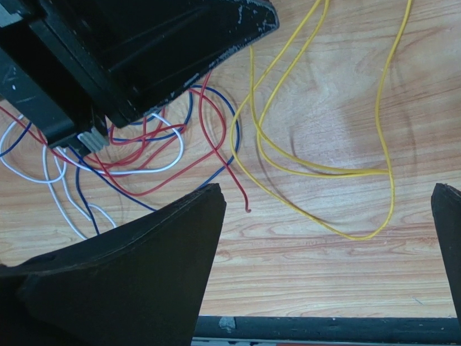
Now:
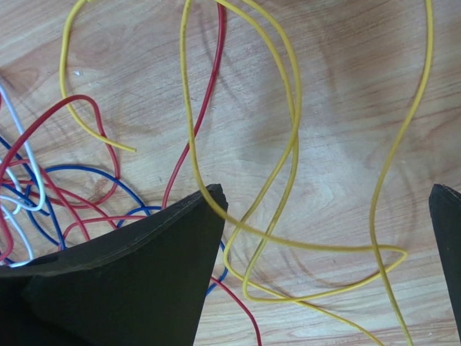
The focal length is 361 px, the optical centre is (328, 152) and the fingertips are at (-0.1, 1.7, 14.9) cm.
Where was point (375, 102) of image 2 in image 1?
[370, 20]
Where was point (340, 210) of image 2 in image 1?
[332, 106]
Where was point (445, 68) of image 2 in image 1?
[420, 0]
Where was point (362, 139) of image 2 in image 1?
[357, 48]
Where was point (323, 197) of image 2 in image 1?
[321, 94]
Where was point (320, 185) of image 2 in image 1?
[321, 83]
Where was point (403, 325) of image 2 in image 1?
[365, 230]
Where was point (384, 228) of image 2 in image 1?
[362, 127]
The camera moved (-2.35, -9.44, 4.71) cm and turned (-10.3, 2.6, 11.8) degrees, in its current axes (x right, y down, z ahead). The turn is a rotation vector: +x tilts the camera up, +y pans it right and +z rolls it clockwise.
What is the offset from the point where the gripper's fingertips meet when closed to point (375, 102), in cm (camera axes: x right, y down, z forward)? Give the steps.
In image 1: (370, 20)
Lens distortion: small
With the camera's turn undone = (370, 20) rotated by (10.3, -2.6, -11.8) degrees = (319, -64)
Shift in y = -64 - 102 = -166 px
Pixels from centre = -64 - 152 = -216 px
Depth = (focal length × move down - pixels from centre × move ahead) / shift = (361 × (-9.44) - (-216) × 4.71) / (-166) = (-3407.84 - (-1017.36)) / (-166) = -2390.48 / (-166) = 14.4 cm
Right of the camera = (x - centre x) × depth / focal length = (375 - 328) × 14.4 / 361 = 1.9 cm
Down from the camera = (y - centre y) × depth / focal length = (102 - 152) × 14.4 / 361 = -2.0 cm
From the fingertips = (right, down, depth) - fingertips = (1.9, -2.0, 14.4) - (-0.1, 1.7, 14.9) = (2.0, -3.7, -0.5) cm
Between the fingers? no
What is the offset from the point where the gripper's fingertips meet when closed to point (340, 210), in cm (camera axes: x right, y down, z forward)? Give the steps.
In image 1: (332, 106)
Lens distortion: small
With the camera's turn undone = (332, 106) rotated by (10.3, -2.6, -11.8) degrees = (299, 40)
Shift in y = 40 - 210 = -170 px
Pixels from centre = 40 - 152 = -112 px
Depth = (focal length × move down - pixels from centre × move ahead) / shift = (361 × (-9.44) - (-112) × 4.71) / (-170) = (-3407.84 - (-527.52)) / (-170) = -2880.32 / (-170) = 16.9 cm
Right of the camera = (x - centre x) × depth / focal length = (340 - 328) × 16.9 / 361 = 0.6 cm
Down from the camera = (y - centre y) × depth / focal length = (210 - 152) × 16.9 / 361 = 2.7 cm
From the fingertips = (right, down, depth) - fingertips = (0.6, 2.7, 16.9) - (-0.1, 1.7, 14.9) = (0.7, 1.0, 2.0) cm
Between the fingers? no
